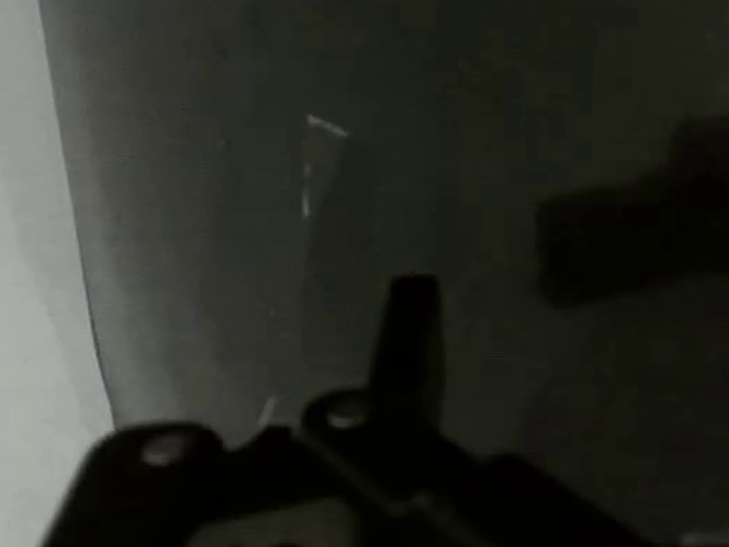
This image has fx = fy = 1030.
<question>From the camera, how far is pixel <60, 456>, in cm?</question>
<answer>48.1 cm</answer>
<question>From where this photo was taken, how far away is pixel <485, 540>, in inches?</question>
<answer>3.5 in</answer>
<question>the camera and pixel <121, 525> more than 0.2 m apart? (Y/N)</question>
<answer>N</answer>
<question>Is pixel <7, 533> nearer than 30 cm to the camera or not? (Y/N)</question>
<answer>N</answer>
